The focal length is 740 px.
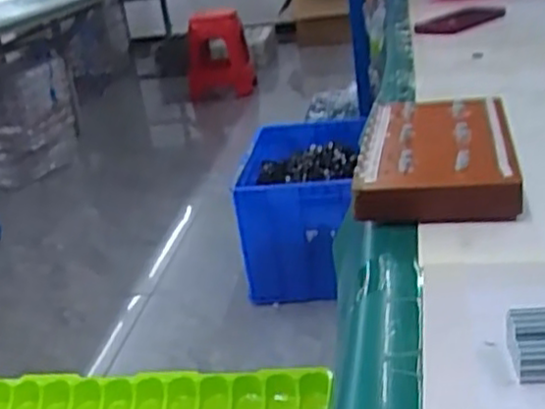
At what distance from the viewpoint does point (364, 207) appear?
526 millimetres

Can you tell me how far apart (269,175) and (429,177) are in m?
1.994

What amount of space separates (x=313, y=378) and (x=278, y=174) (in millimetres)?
1819

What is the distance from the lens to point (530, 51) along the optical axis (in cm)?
97.9

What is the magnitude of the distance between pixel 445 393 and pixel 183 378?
403 mm

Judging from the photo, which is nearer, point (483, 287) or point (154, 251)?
point (483, 287)

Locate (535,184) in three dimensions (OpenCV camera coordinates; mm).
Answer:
(192, -15, 540)

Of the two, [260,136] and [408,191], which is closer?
[408,191]

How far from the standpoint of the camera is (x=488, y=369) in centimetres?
36.1

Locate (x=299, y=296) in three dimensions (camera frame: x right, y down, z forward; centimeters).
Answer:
(8.2, 27.3, 221.3)

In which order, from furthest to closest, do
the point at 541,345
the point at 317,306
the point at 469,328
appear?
the point at 317,306 > the point at 469,328 > the point at 541,345

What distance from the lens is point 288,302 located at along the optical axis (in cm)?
222.6

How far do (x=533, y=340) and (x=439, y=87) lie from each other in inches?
22.81

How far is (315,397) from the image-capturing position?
69.7 cm

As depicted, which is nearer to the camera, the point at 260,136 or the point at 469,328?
the point at 469,328

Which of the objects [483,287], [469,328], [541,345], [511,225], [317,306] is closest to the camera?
[541,345]

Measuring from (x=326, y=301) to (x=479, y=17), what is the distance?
1092 millimetres

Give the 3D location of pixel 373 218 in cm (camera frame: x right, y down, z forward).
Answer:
(7.3, 1.0, 53.4)

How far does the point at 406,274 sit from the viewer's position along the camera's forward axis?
1.497ft

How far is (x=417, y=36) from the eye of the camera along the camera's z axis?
1306 mm

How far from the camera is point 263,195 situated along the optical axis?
2.164 meters

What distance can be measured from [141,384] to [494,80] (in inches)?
20.71

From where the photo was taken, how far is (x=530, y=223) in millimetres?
502
